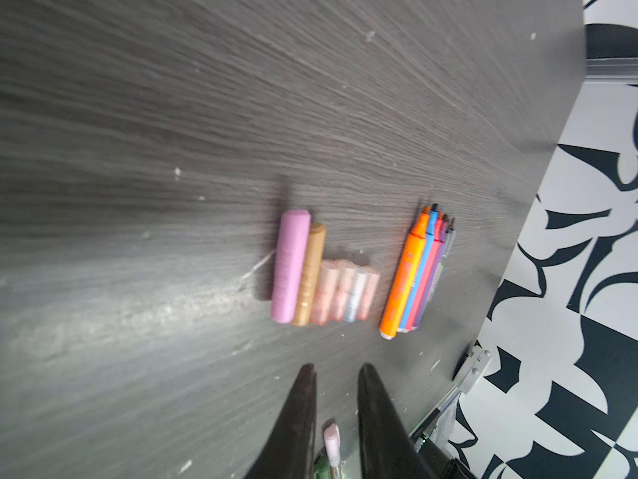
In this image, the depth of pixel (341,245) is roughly 17.9 cm.
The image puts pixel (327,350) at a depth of 21.5 cm.
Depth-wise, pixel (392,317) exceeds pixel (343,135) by 10.3 cm.
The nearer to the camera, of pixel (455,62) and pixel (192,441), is pixel (192,441).
